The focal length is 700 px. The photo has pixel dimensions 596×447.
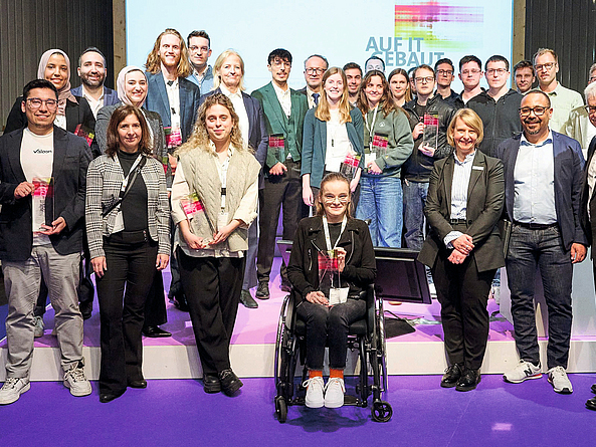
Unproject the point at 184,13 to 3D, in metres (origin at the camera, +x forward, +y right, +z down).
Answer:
(7.44, -1.20, -2.23)

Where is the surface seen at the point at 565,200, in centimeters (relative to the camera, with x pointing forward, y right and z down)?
(359, 140, -12)

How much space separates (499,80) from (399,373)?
2.10m

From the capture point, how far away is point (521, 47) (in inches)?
297

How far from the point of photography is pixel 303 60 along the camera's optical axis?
7.43 metres

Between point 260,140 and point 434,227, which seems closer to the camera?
point 434,227

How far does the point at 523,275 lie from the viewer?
371 cm

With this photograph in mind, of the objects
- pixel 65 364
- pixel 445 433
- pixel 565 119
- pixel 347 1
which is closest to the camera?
pixel 445 433

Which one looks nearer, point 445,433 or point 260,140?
point 445,433

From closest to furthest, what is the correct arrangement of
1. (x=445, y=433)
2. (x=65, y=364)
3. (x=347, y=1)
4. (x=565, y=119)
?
1. (x=445, y=433)
2. (x=65, y=364)
3. (x=565, y=119)
4. (x=347, y=1)

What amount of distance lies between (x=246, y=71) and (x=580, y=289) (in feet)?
14.7

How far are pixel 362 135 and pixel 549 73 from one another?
129 cm

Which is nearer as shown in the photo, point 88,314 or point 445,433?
point 445,433

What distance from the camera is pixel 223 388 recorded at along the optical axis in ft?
12.1

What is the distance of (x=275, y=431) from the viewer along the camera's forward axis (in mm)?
3199

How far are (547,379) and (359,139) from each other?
190 centimetres

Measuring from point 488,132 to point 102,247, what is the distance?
262 centimetres

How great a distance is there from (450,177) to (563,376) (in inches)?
48.3

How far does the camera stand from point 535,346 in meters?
3.81

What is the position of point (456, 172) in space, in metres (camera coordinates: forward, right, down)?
(3.72, 0.86, -0.28)

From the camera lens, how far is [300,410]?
11.4ft

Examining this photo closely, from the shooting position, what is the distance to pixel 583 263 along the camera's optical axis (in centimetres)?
406

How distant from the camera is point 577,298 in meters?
4.07
